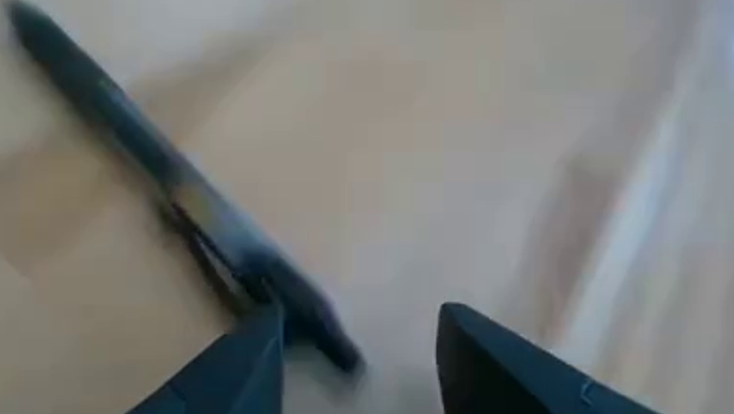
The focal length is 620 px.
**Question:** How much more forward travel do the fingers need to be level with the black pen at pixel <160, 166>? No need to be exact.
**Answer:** 4cm

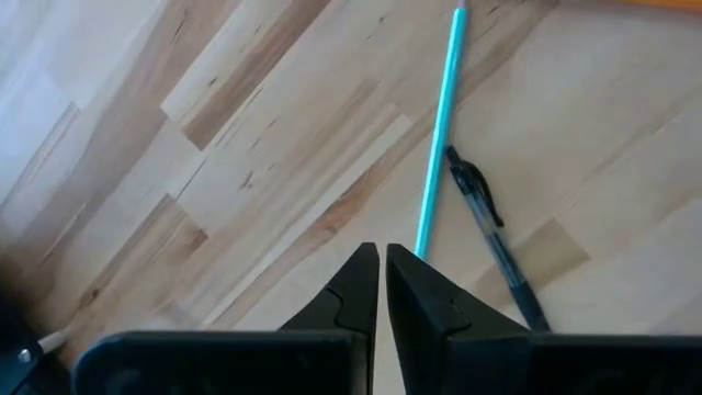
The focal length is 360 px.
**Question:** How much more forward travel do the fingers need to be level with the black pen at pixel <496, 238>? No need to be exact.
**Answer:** 9cm

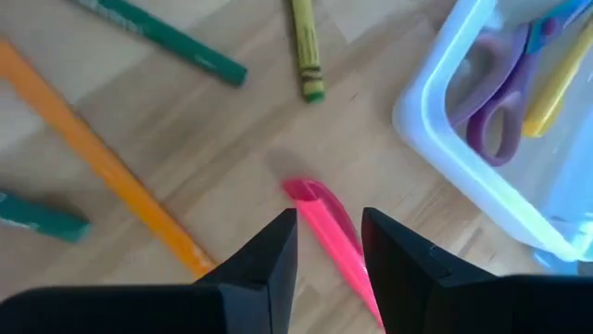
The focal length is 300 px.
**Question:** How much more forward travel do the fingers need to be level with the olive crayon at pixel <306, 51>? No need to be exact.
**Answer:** 4cm

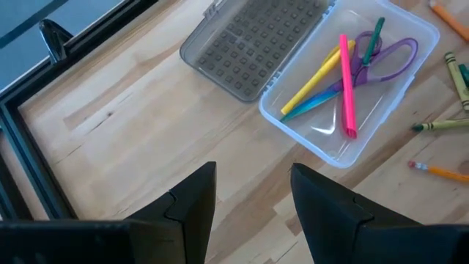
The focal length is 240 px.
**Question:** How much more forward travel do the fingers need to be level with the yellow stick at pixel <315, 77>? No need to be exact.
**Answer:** 23cm

